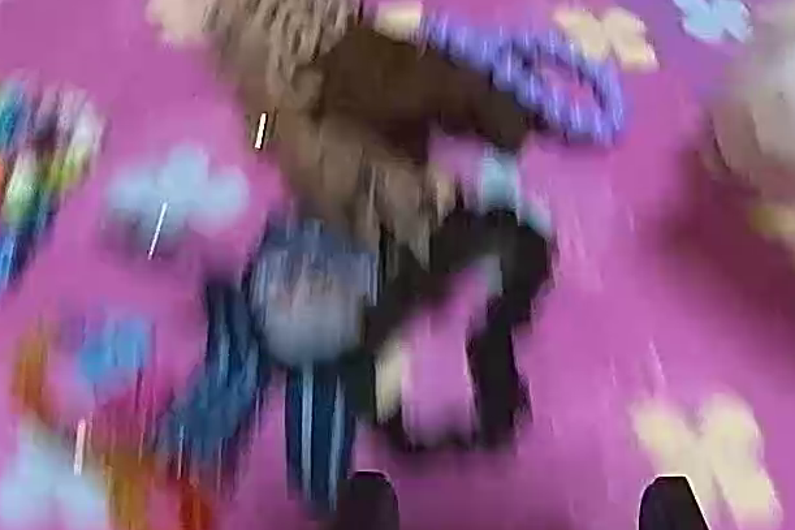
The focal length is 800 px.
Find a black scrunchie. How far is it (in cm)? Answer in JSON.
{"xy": [470, 237], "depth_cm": 20.1}
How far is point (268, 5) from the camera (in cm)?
24.9
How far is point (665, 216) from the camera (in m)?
0.245
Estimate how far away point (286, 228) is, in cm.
20.8
